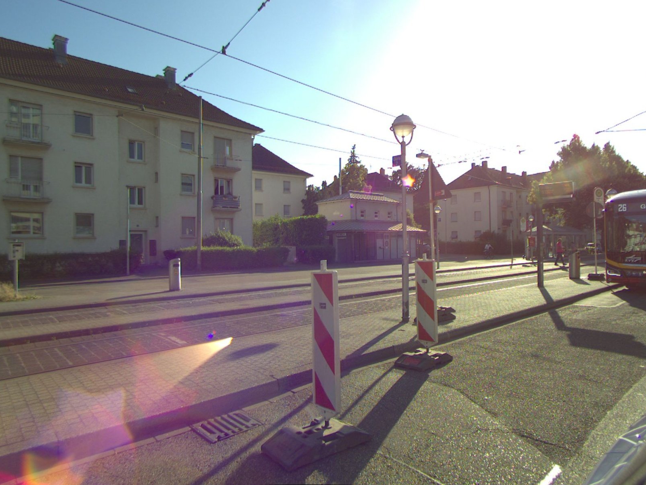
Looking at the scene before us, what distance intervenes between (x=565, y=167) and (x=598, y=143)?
175 inches

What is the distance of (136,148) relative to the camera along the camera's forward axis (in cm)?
2597

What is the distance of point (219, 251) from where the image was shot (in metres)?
24.2

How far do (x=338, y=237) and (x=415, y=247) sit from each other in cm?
874

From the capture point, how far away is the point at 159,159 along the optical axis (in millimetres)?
26248

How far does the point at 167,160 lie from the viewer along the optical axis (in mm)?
26582

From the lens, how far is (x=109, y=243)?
947 inches

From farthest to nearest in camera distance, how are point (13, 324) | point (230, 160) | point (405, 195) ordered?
point (230, 160) > point (13, 324) > point (405, 195)

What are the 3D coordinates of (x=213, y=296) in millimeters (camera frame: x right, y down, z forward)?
(-3490, 1637, 12700)

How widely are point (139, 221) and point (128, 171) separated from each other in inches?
125

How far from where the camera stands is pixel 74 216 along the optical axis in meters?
22.9

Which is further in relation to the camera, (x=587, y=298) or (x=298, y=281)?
(x=298, y=281)

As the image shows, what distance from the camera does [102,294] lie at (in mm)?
12250

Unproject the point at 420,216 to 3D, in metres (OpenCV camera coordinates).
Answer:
(19.32, -4.94, 80.61)

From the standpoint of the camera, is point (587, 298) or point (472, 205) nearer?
point (587, 298)

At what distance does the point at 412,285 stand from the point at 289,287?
14.6 feet

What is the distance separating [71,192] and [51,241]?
9.53 ft

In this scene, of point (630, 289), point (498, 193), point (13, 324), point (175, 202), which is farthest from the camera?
point (498, 193)

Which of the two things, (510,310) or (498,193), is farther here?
(498,193)

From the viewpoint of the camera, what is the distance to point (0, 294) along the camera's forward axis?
11.0 meters

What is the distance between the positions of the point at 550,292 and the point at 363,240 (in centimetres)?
2364

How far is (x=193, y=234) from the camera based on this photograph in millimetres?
27932

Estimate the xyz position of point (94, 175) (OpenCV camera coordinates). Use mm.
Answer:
(-13707, -3882, 23550)
